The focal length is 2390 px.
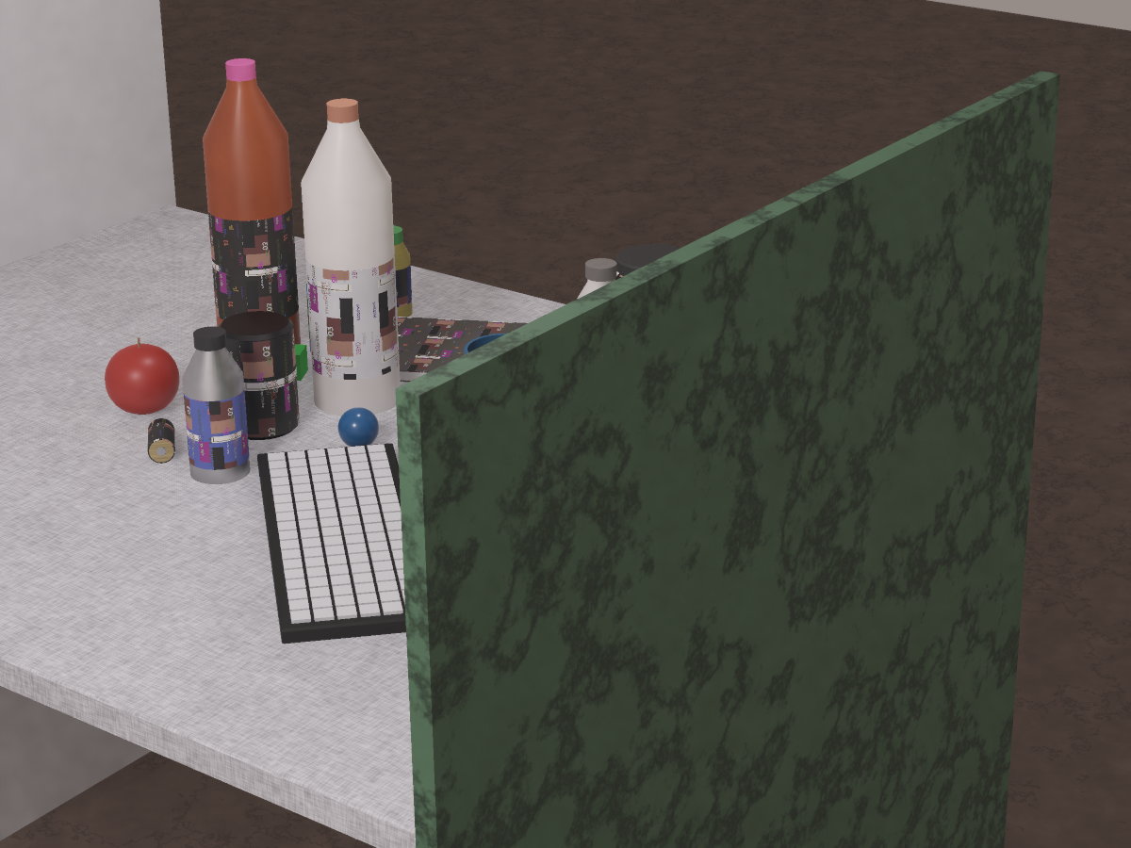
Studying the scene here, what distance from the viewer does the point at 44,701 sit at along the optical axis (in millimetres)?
1931

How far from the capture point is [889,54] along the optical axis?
21.244 feet

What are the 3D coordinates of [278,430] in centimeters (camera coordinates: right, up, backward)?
(-28.1, -0.6, -233.9)

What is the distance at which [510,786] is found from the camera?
1742 millimetres

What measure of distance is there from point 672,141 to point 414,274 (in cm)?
306.6

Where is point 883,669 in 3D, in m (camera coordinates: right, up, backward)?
(0.295, -0.228, -2.218)

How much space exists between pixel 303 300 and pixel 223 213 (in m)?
0.242

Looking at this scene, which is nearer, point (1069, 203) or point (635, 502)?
point (635, 502)

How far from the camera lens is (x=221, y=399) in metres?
2.216

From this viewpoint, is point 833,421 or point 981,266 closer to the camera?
point 833,421

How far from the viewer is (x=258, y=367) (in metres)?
2.306

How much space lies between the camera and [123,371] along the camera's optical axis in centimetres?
236.5

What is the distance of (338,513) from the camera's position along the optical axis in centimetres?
215.4

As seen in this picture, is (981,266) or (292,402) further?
(292,402)

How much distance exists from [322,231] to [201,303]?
1.353 ft

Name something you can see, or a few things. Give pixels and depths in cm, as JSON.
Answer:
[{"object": "bottle", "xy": [351, 269], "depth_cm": 232.9}, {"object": "keyboard", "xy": [335, 541], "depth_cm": 209.7}]

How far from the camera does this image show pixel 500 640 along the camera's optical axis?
1687 mm

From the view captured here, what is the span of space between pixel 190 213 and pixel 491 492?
144.3cm
